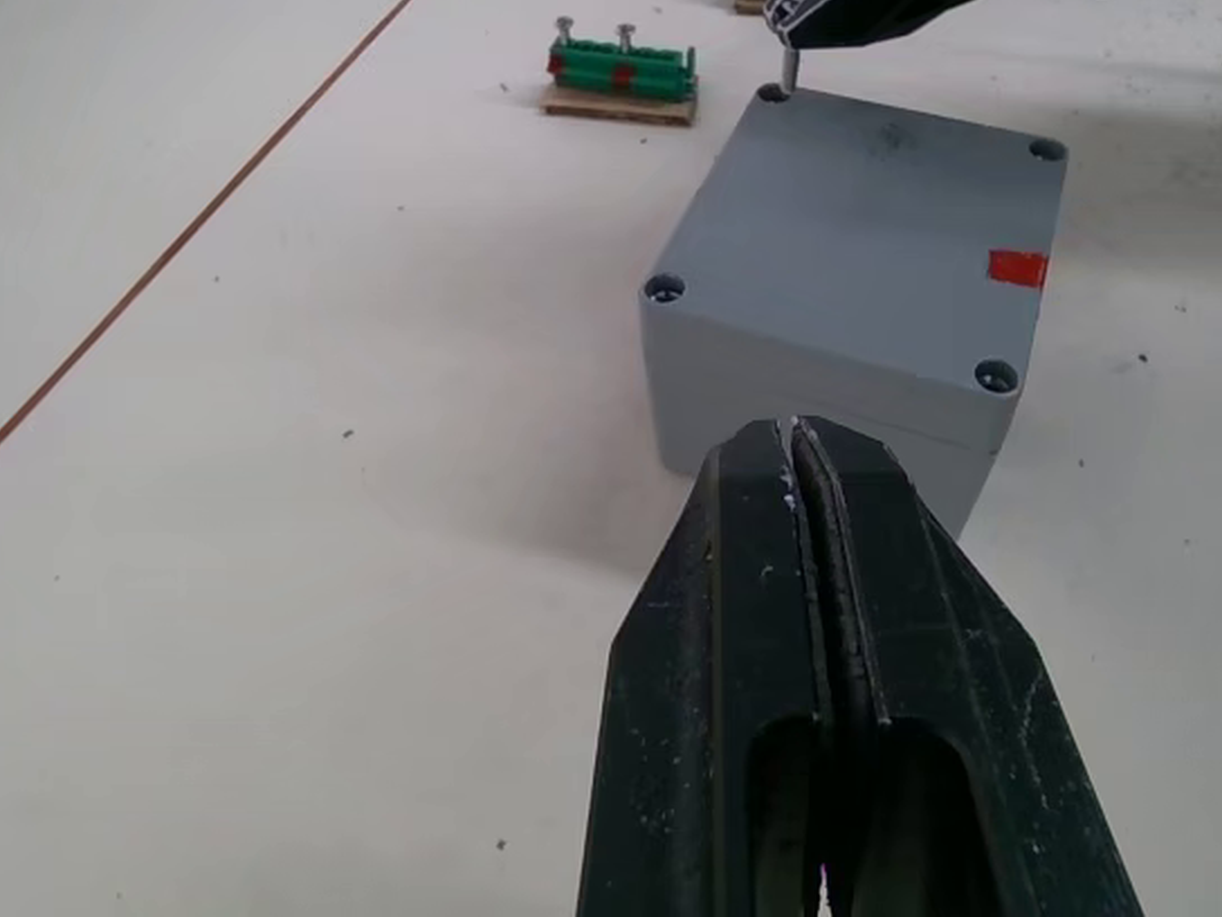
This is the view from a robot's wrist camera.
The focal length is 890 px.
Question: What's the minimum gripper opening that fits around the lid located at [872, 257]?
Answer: 7.0 centimeters.

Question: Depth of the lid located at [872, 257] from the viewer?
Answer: 17.5 centimeters.

